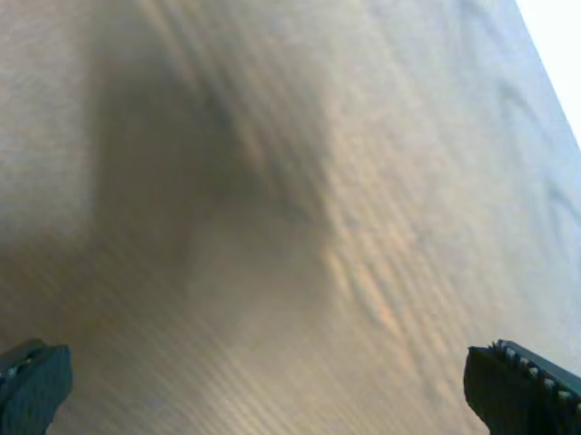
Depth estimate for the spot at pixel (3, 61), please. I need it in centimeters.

15.2 centimeters

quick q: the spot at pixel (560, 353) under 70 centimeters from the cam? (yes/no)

yes

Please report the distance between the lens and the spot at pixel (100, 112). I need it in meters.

0.171 meters

